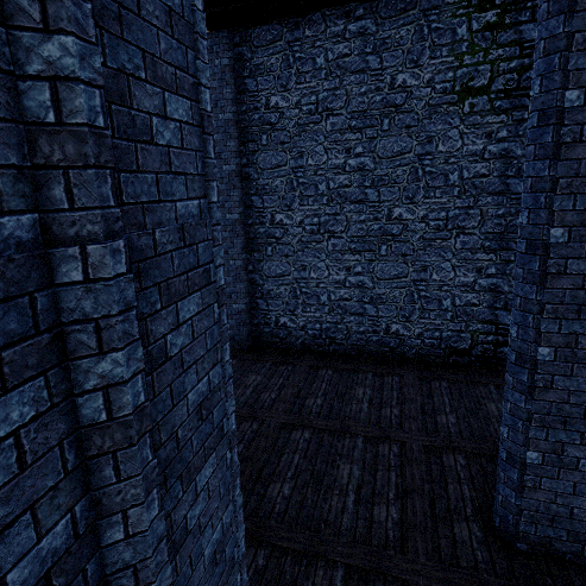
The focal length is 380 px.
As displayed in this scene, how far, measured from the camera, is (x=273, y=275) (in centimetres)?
1242

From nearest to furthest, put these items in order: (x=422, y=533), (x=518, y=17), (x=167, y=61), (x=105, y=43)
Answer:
(x=105, y=43), (x=167, y=61), (x=422, y=533), (x=518, y=17)

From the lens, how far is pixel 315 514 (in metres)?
6.49

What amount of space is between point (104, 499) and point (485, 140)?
36.4 ft

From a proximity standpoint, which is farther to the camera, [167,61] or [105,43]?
[167,61]

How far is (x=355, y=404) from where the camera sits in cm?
962

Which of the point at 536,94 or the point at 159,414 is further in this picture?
the point at 536,94

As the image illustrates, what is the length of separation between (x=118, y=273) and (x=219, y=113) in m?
10.7

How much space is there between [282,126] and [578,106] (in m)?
8.12

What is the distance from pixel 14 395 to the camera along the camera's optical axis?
1.55 meters

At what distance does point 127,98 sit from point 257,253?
403 inches

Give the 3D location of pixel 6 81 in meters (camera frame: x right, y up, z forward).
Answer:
(-1.18, 0.87, 1.43)

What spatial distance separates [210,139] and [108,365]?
210 centimetres

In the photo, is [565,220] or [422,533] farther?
[422,533]

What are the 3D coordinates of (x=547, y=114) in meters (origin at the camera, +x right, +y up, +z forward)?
(2.88, 2.05, 4.50)

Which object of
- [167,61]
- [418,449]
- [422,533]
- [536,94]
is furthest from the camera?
[418,449]

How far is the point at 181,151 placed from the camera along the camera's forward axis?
272cm

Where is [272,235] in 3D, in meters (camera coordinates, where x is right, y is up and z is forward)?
(-0.69, 1.86, 12.06)

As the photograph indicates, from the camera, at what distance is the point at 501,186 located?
33.3 ft

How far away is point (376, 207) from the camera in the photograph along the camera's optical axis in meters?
11.1

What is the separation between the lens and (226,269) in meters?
12.4

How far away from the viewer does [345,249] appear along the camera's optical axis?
11605mm

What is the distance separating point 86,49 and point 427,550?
702 cm
